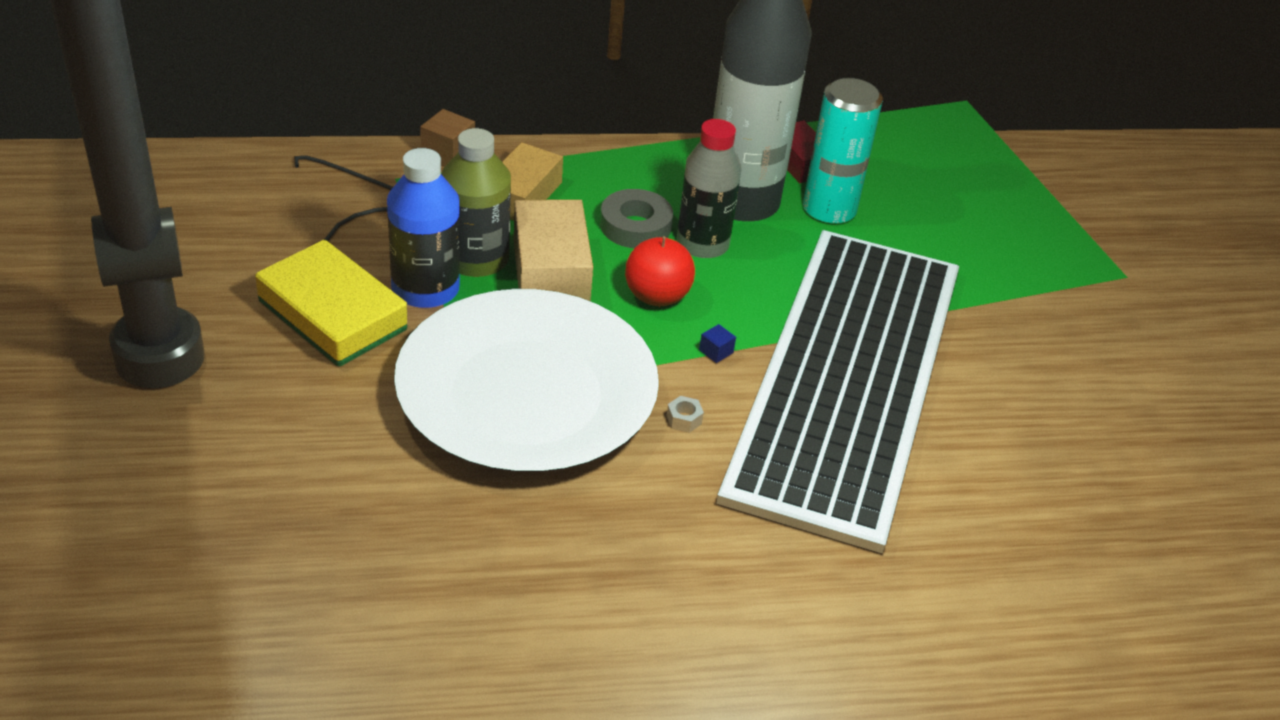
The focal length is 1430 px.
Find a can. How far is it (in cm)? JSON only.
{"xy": [841, 150], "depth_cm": 130.9}
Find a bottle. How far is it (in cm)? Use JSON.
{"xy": [480, 203], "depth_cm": 121.7}
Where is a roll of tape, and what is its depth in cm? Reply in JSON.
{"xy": [638, 207], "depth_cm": 134.8}
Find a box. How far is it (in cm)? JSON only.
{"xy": [552, 247], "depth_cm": 123.7}
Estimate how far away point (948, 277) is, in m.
1.30
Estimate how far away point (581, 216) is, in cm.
127.3
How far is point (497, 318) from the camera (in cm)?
121.2
